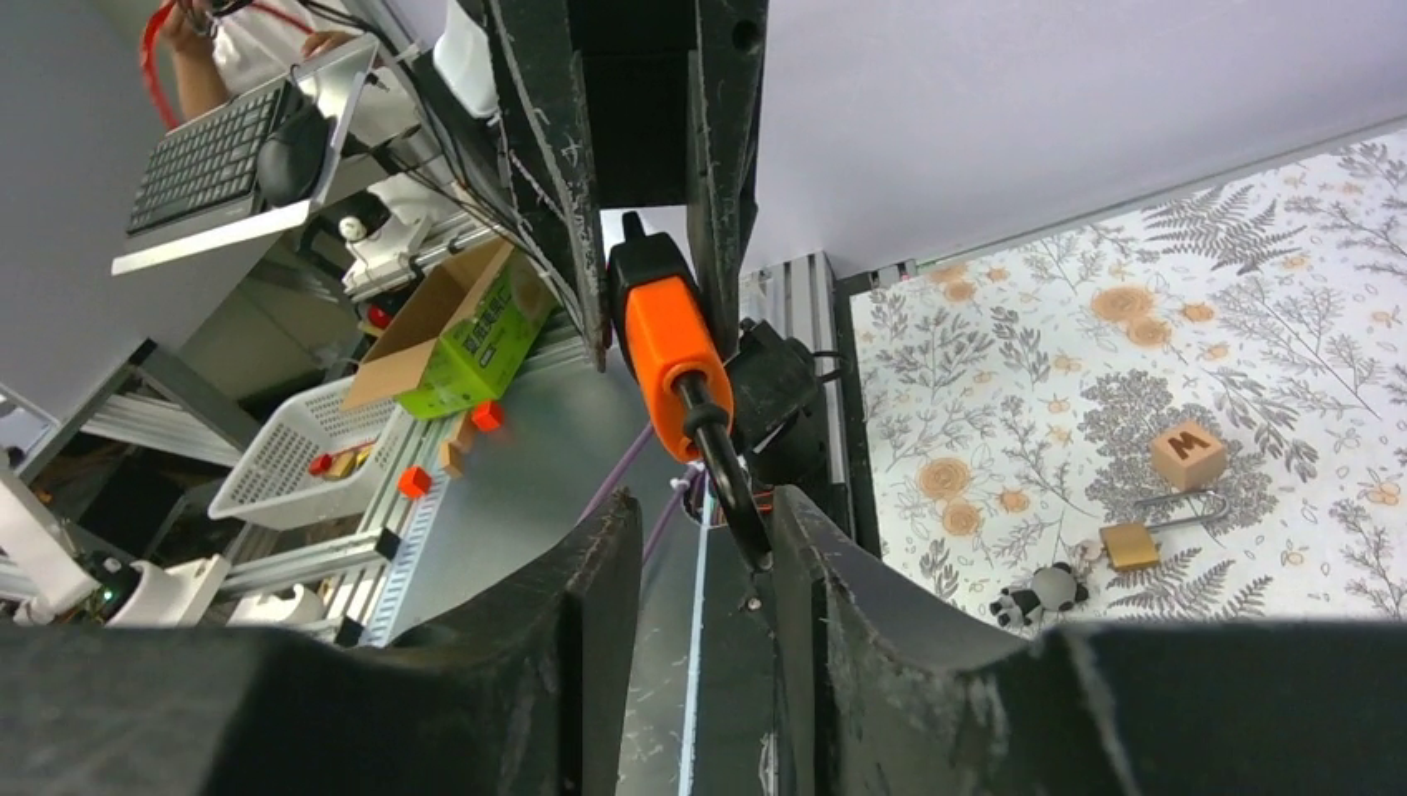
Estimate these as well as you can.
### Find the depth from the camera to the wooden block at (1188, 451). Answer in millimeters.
Somewhere near 457 mm.

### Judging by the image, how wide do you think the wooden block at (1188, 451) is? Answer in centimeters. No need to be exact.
4 cm wide.

